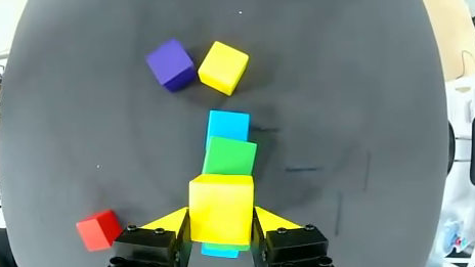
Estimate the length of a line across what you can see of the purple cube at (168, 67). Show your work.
Actual size ≈ 3.1 cm
Edge pixels: (155, 77), (188, 55)
Size in pixels = √((188 − 155)² + (77 − 55)²) = 40 px
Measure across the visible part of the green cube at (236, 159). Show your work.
Actual size ≈ 2.9 cm
Edge pixels: (206, 154), (253, 162)
Size in pixels = √((253 − 206)² + (162 − 154)²) = 48 px
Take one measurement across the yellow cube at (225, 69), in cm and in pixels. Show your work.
Actual size ≈ 3.2 cm
Edge pixels: (204, 58), (241, 77)
Size in pixels = √((241 − 204)² + (77 − 58)²) = 42 px
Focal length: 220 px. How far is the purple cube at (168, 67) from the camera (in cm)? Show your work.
Distance = focal length × actual size ÷ size in pixels = 220 × 3.1 ÷ 40 = 17.1 cm
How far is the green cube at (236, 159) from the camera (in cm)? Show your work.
Distance = focal length × actual size ÷ size in pixels = 220 × 2.9 ÷ 48 = 13.3 cm
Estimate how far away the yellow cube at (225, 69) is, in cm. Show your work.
Distance = focal length × actual size ÷ size in pixels = 220 × 3.2 ÷ 42 = 16.8 cm
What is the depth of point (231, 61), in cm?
16.1
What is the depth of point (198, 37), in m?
0.192
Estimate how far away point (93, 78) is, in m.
0.188
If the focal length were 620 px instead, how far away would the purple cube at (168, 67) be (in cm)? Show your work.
Distance = focal length × actual size ÷ size in pixels = 620 × 3.1 ÷ 40 = 48.0 cm
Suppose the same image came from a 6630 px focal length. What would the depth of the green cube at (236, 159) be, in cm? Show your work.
Distance = focal length × actual size ÷ size in pixels = 6630 × 2.9 ÷ 48 = 400.6 cm
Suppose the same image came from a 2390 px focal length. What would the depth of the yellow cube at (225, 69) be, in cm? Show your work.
Distance = focal length × actual size ÷ size in pixels = 2390 × 3.2 ÷ 42 = 182.1 cm
